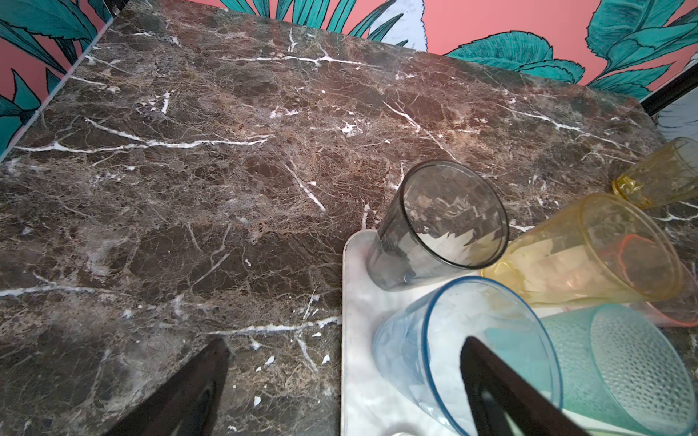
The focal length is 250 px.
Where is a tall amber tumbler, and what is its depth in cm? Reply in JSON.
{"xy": [597, 255], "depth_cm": 18.3}
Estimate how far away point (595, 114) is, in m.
0.529
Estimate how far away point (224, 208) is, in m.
0.299
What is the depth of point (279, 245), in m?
0.290
